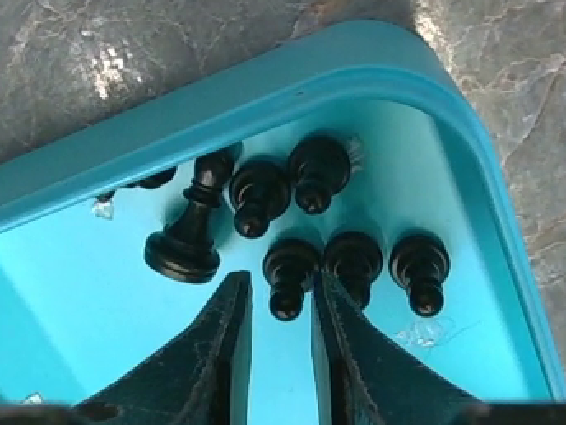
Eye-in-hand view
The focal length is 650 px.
Is there more horizontal room between the black pawn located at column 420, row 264 and the right edge of the photo than between it and the left edge? no
Using clock directions with 12 straight ahead, is the black pawn nearer 9 o'clock or 3 o'clock for someone behind the camera facing the same way? 3 o'clock
